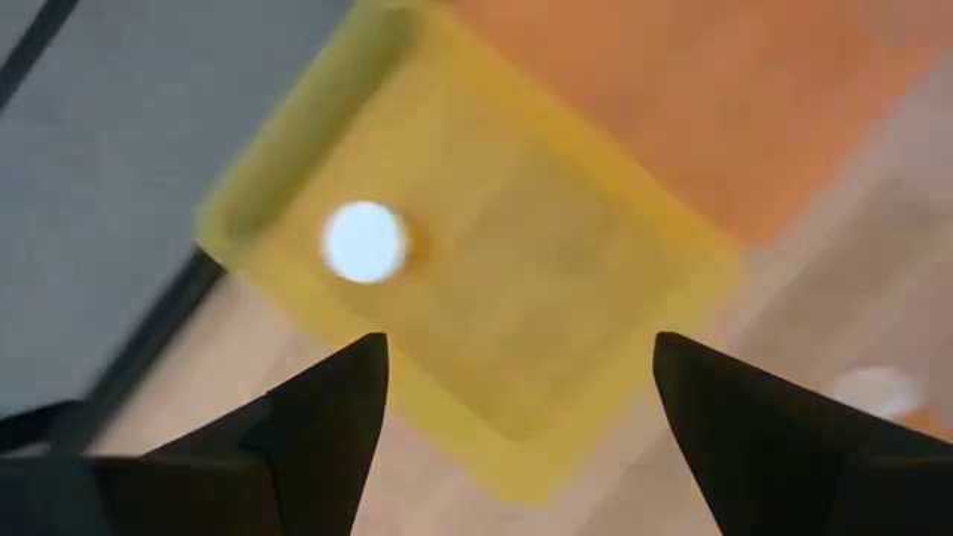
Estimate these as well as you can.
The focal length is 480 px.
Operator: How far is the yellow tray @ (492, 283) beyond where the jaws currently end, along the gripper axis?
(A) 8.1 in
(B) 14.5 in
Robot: (A) 8.1 in
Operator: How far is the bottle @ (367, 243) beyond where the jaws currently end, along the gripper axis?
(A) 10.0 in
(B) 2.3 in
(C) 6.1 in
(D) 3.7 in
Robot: (C) 6.1 in
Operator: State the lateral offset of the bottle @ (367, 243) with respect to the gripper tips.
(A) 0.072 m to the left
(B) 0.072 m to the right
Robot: (A) 0.072 m to the left
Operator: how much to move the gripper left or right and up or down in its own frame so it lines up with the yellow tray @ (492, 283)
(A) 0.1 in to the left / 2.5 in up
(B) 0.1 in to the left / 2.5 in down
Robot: (B) 0.1 in to the left / 2.5 in down
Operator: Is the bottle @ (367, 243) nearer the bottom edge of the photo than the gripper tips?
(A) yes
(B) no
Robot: (B) no
